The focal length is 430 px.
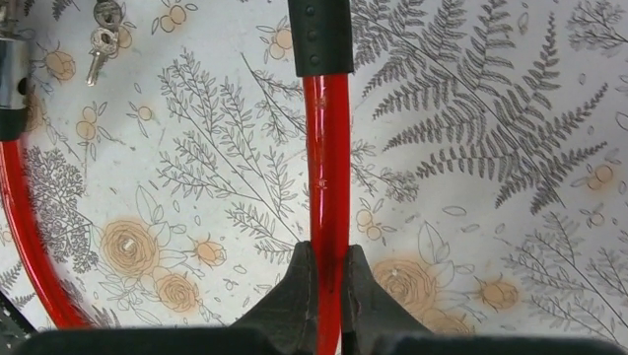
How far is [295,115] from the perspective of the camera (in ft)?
0.773

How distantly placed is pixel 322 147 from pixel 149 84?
0.541 ft

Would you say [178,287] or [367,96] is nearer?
[367,96]

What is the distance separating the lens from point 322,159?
0.408 feet

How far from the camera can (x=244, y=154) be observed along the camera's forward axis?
0.247 metres

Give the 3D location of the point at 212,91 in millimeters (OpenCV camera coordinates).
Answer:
(-56, -48, 243)

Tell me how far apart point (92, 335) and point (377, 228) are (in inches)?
8.34

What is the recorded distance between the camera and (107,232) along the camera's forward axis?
277 mm

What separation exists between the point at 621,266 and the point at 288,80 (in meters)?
0.204

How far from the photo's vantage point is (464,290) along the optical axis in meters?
0.236

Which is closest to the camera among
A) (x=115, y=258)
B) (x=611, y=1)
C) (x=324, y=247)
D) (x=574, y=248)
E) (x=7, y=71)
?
(x=324, y=247)

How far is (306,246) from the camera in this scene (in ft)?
0.435

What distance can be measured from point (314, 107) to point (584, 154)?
16.2cm

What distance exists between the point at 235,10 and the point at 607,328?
0.877 feet

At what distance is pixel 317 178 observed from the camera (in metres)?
0.126

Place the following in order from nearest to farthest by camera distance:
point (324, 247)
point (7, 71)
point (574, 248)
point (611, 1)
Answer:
point (324, 247) < point (611, 1) < point (574, 248) < point (7, 71)

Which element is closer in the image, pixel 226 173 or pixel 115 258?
pixel 226 173

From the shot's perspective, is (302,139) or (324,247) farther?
(302,139)

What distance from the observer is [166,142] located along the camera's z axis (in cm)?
25.5

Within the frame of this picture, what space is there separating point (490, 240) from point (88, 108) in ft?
0.803

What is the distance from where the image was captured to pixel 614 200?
0.209 m

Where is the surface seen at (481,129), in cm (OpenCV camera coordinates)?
(8.6, -2.5, 21.6)

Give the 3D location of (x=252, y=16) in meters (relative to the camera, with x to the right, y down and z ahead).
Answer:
(-0.032, -0.084, 0.229)
